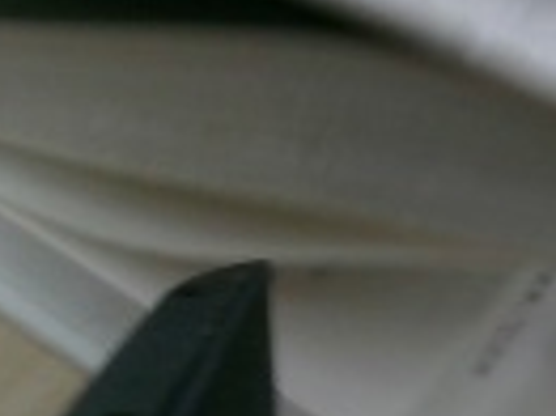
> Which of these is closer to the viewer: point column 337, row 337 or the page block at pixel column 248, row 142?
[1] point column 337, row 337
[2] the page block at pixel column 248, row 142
[2] the page block at pixel column 248, row 142
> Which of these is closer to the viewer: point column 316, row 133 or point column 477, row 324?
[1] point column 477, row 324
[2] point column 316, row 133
[2] point column 316, row 133
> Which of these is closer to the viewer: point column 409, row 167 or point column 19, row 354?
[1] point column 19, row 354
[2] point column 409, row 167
[2] point column 409, row 167
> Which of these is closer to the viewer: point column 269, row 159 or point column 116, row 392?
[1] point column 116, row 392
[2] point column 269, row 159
[1] point column 116, row 392
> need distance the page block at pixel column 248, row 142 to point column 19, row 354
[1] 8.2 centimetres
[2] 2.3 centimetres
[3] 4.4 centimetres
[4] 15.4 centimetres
[1] 8.2 centimetres
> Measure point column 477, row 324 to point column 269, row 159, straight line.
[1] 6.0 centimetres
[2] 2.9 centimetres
[1] 6.0 centimetres
